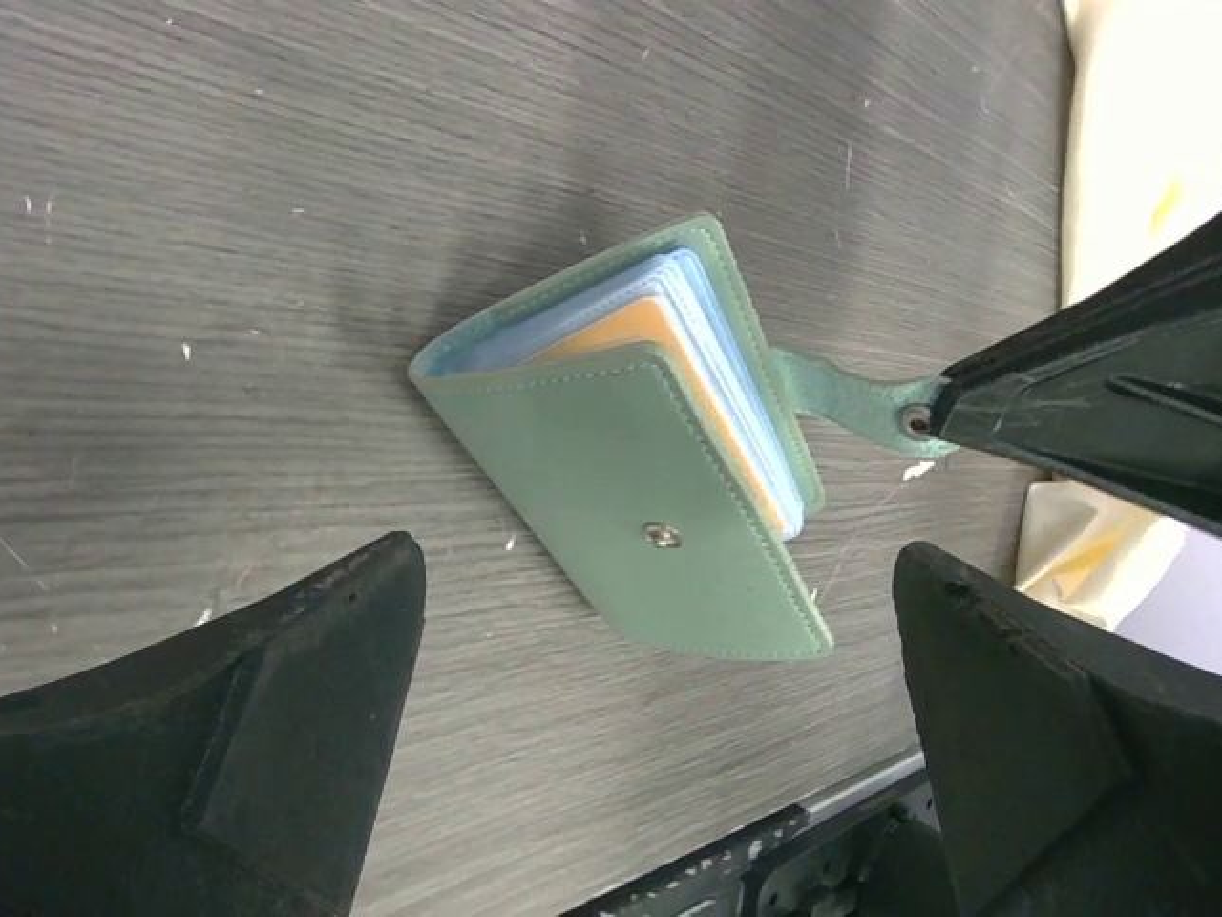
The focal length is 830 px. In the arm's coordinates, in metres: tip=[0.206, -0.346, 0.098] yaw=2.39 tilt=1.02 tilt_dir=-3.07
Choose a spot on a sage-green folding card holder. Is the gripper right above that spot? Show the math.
Sage-green folding card holder: at (583, 428)
Spot straight below the gripper: (410, 492)
Offset right in the picture ≈ 0.015 m
Offset up in the picture ≈ 0.019 m
Picture right, in the arm's axes = (cos(yaw), sin(yaw)) = (cos(2.39), sin(2.39)) = (-0.731, 0.683)
Picture up, in the arm's axes = (-sin(yaw), cos(yaw)) = (-0.683, -0.731)
Move = offset right × picture right + offset up × picture up = 0.015 × (-0.731, 0.683) + 0.019 × (-0.683, -0.731) = (-0.024, -0.004) m
Goal = tip + move = (0.206, -0.346) + (-0.024, -0.004) = (0.182, -0.350) m
Distance to move = √((-0.024)² + (-0.004)²) = 0.024 m
Lined up (within 0.02 m)? 0.024 ≥ 0.02, so no
